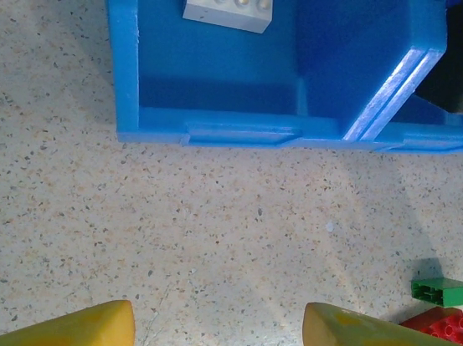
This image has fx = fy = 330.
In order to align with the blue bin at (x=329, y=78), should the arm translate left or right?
right
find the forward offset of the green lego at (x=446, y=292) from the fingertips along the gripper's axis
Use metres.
0.134 metres
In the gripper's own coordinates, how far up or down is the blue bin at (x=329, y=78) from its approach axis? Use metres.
up: 0.045 metres
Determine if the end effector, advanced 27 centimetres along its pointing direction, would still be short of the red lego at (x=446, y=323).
no
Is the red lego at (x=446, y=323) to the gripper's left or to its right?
right
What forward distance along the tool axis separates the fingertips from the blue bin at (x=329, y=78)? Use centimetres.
17.6 centimetres
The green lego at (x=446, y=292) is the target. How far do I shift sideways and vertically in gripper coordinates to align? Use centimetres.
right: 18.5 centimetres, then down: 11.3 centimetres
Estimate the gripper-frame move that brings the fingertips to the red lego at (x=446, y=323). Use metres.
right: 0.194 metres, then down: 0.145 metres, then forward: 0.132 metres
